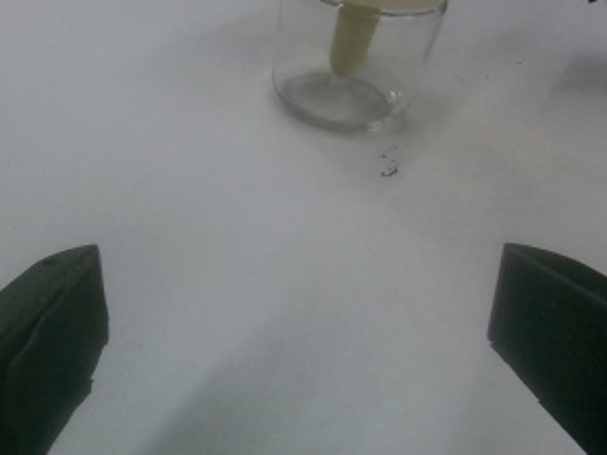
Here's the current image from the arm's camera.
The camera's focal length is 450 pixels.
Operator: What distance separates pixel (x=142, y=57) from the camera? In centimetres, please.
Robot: Depth: 28.6 centimetres.
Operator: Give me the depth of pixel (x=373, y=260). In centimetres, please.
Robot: The camera is 20.0 centimetres from pixel (x=373, y=260).
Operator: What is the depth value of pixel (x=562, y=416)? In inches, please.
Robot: It's roughly 3.1 inches from the lens.
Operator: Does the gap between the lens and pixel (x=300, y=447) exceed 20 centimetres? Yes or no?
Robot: No.
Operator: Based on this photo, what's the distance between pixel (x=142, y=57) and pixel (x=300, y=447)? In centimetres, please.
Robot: 25.4 centimetres
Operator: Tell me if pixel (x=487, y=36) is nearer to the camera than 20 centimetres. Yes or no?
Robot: No.
